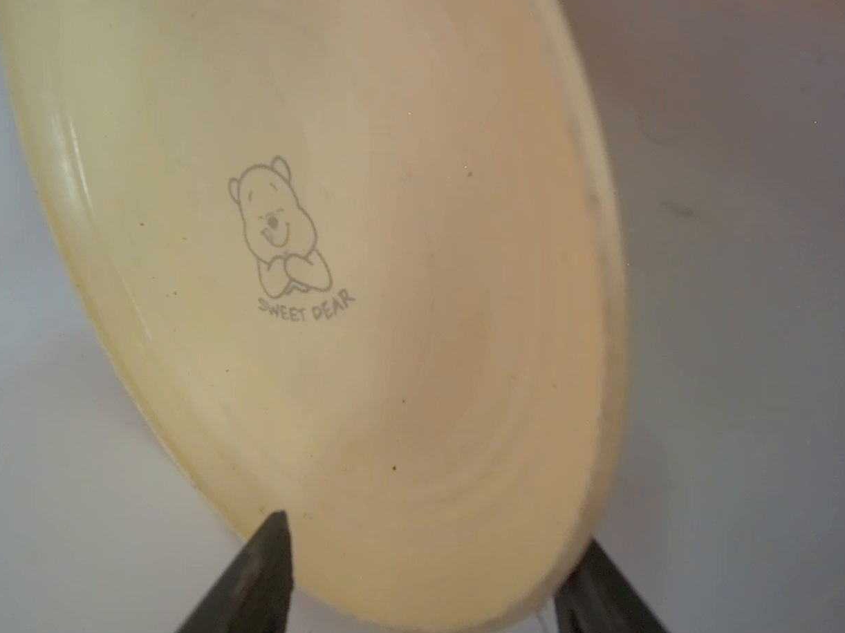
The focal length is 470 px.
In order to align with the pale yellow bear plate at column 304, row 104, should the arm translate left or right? left
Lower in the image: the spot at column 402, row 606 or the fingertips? the spot at column 402, row 606
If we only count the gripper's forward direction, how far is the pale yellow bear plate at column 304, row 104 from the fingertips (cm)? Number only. 6.1
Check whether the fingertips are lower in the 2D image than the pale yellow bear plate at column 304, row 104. yes
